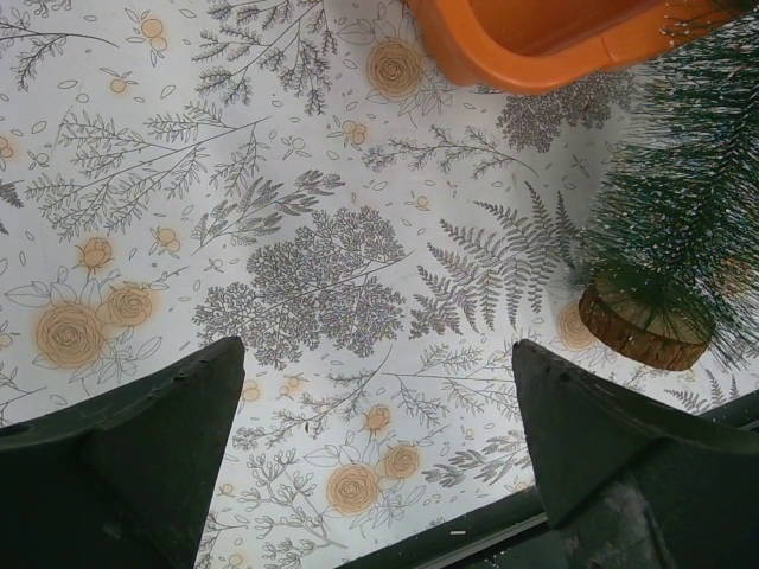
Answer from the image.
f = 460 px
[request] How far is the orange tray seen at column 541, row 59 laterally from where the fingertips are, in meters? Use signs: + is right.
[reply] 0.08
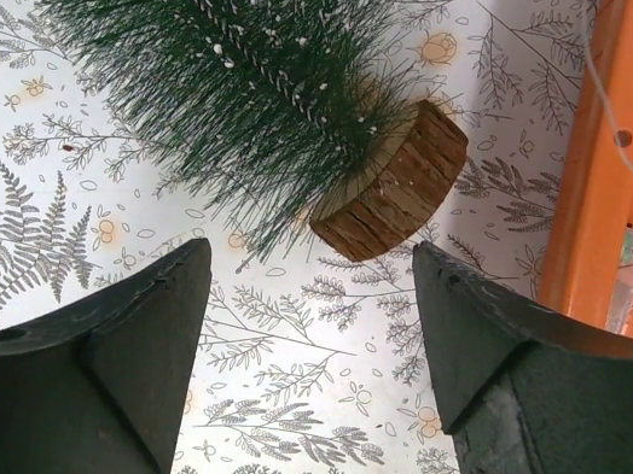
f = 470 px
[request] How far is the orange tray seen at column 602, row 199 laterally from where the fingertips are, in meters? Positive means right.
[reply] 0.10
